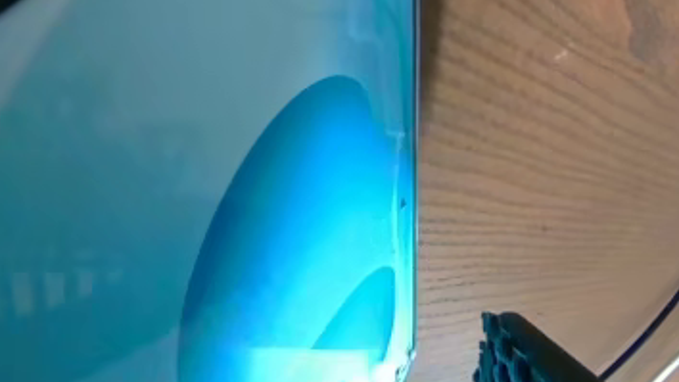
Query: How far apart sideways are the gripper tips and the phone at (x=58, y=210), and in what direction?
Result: 0.022 m to the left
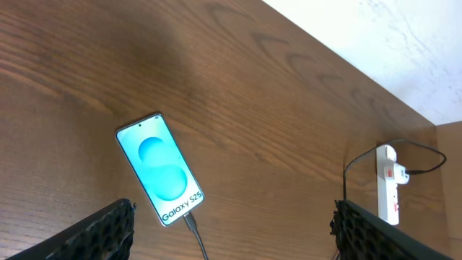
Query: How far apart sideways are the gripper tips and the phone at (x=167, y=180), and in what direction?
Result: 0.091 m to the left
